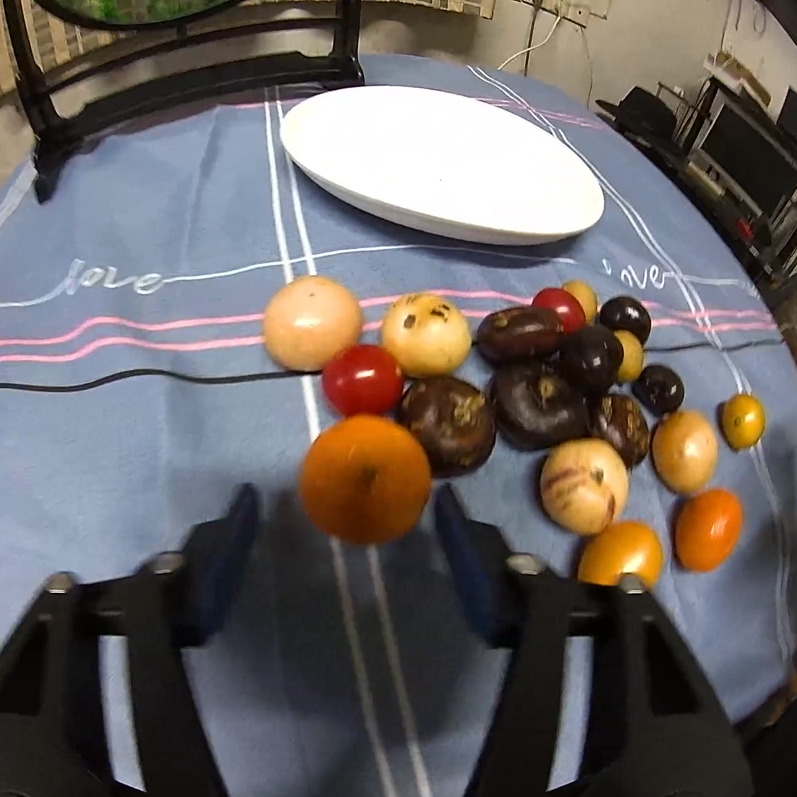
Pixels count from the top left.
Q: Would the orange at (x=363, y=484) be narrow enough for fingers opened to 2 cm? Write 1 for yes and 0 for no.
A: 0
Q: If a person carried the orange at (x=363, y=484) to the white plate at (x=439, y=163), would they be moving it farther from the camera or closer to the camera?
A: Farther
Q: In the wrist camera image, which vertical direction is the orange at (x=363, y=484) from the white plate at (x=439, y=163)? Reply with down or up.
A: Down
